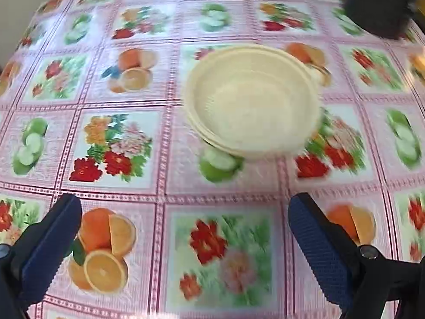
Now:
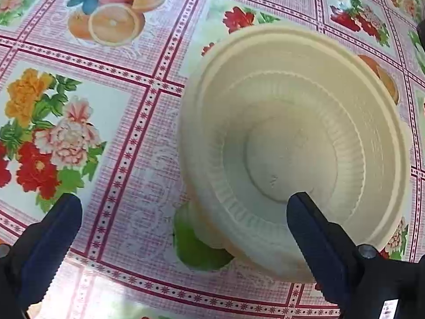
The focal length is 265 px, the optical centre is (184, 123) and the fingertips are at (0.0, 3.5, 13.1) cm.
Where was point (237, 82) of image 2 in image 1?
[209, 86]
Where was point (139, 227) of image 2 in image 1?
[182, 171]
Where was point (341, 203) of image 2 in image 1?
[291, 129]
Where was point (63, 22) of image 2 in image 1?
[104, 87]
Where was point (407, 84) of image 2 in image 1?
[333, 47]
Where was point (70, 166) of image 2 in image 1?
[136, 154]
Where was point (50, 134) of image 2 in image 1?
[119, 143]
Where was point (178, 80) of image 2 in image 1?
[180, 97]
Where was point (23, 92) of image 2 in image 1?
[94, 129]
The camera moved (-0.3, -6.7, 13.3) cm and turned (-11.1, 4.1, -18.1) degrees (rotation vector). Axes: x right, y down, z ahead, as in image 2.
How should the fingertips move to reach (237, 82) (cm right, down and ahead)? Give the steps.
Match in image 1: (209, 86)
Lens distortion: small
With the camera's turn undone = (209, 86) rotated by (11.1, -4.1, 18.1) degrees = (210, 40)
Parallax in y = 40 - 82 = -42 px
Pixels from centre = 40 - 123 = -83 px
Depth = (focal length * move down - pixels from centre * move ahead) / parallax = (265 * (-6.7) - (-83) * 13.3) / (-42) = (-1775.5 - (-1103.9)) / (-42) = -671.6 / (-42) = 16.0 cm
Right of the camera = (x - centre x) * depth / focal length = (237 - 184) * 16.0 / 265 = 3.2 cm
Down from the camera = (y - centre y) * depth / focal length = (82 - 123) * 16.0 / 265 = -2.5 cm
From the fingertips = (right, down, depth) - fingertips = (3.2, -2.5, 16.0) - (0.0, 3.5, 13.1) = (3.2, -6.0, 2.9) cm
Would closing now pinch that exact spot? no
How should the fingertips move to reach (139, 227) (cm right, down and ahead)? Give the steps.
Match in image 1: (182, 171)
Lens distortion: small
With the camera's turn undone = (182, 171) rotated by (11.1, -4.1, 18.1) degrees = (157, 114)
Parallax in y = 114 - 227 = -113 px
Pixels from centre = 114 - 123 = -9 px
Depth = (focal length * move down - pixels from centre * move ahead) / parallax = (265 * (-6.7) - (-9) * 13.3) / (-113) = (-1775.5 - (-119.7)) / (-113) = -1655.8 / (-113) = 14.7 cm
Right of the camera: about -2.6 cm
Down from the camera: about 6.1 cm
From the fingertips = (right, down, depth) - fingertips = (-2.6, 6.1, 14.7) - (0.0, 3.5, 13.1) = (-2.6, 2.6, 1.6) cm
Would closing now pinch that exact spot? no
